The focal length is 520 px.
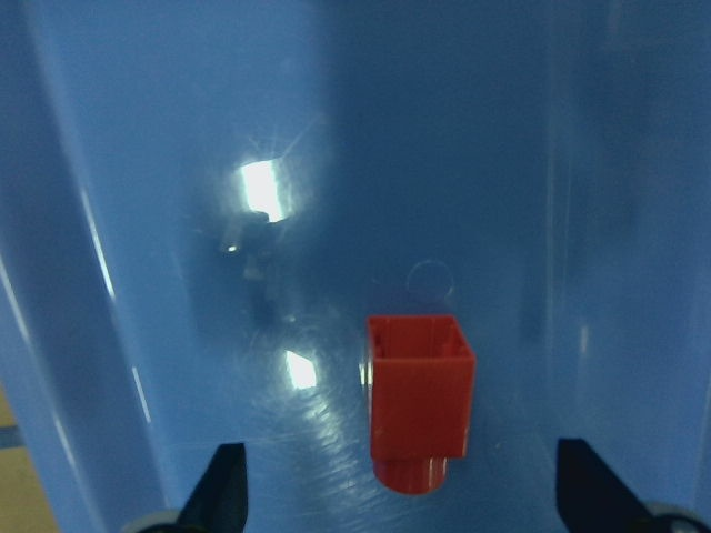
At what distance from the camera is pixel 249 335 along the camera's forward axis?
0.590 feet

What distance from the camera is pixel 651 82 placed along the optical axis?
0.158 m

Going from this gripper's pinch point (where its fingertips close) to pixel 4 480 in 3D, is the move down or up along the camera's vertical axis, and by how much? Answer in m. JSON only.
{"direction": "down", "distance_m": 0.024}

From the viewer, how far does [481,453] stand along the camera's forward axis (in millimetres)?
202

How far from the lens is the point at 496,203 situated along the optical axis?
0.554ft

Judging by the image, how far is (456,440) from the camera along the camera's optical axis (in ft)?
0.527

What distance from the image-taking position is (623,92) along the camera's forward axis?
0.521 ft

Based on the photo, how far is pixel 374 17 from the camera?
14.8 cm

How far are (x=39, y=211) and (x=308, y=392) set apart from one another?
4.11 inches

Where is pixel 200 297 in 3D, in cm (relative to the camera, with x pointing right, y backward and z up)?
(-5.3, -17.4, -1.0)

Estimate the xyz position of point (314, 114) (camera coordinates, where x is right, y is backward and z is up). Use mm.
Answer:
(-13, -156, 47)

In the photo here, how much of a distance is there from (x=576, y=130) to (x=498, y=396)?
0.099m

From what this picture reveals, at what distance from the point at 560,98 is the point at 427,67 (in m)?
0.043

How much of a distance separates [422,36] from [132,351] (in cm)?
14.0

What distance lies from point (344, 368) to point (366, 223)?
0.054 meters

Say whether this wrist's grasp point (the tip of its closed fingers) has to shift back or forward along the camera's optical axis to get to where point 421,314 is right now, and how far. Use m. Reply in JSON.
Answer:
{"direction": "forward", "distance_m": 0.020}

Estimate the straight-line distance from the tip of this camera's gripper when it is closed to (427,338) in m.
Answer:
0.037

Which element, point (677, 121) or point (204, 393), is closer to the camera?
point (677, 121)

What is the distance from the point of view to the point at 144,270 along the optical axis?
170 millimetres

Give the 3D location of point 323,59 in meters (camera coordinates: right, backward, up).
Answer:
(-0.010, -0.151, 0.061)

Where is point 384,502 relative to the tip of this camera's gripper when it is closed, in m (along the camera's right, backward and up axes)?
(-0.002, -0.048, -0.037)

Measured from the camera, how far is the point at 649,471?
210 mm

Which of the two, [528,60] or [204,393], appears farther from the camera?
[204,393]

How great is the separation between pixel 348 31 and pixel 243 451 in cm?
12.3

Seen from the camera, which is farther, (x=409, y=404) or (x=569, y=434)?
(x=569, y=434)
